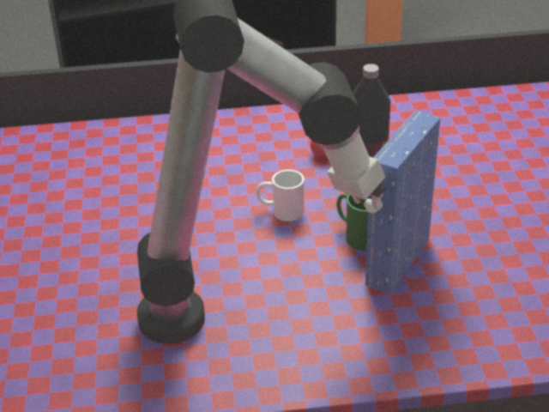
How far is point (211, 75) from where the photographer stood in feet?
4.998

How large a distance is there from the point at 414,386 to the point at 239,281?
42.2 centimetres

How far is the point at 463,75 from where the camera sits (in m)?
2.550

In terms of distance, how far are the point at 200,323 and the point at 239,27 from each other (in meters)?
0.612

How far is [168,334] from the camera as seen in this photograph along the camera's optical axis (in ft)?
5.908

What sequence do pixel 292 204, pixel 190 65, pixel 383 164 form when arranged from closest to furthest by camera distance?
1. pixel 190 65
2. pixel 383 164
3. pixel 292 204

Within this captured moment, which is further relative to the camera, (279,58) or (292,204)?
(292,204)

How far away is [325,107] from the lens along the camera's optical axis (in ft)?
5.139

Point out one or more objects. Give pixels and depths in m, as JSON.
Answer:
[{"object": "box", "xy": [402, 201], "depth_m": 1.812}]

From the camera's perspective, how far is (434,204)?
7.001 ft

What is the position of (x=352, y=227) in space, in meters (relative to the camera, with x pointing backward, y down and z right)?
(-1.994, 0.044, 0.158)

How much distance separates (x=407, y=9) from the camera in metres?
4.861

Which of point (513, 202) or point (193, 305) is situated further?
point (513, 202)

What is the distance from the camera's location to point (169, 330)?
1.800 meters

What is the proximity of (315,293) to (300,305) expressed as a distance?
0.044m

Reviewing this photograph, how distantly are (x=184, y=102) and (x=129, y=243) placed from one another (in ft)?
1.898

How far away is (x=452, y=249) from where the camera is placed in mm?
2015

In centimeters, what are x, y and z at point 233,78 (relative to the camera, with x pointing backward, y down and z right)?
(-247.4, -31.9, -10.2)
